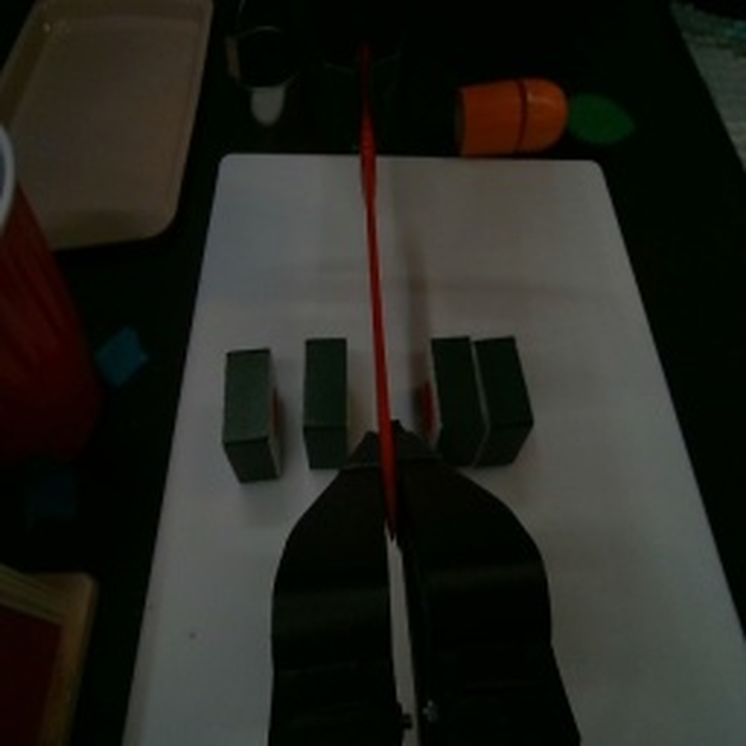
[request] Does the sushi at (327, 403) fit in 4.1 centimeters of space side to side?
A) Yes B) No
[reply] A) Yes
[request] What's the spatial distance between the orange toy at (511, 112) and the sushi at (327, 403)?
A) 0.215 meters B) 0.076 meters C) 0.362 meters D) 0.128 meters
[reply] A) 0.215 meters
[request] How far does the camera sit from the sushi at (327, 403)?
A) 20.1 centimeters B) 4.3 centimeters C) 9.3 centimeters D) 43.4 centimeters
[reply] A) 20.1 centimeters
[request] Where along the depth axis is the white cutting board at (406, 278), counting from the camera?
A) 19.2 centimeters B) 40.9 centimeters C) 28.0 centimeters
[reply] C) 28.0 centimeters
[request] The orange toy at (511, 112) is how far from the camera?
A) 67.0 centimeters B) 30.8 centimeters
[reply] B) 30.8 centimeters
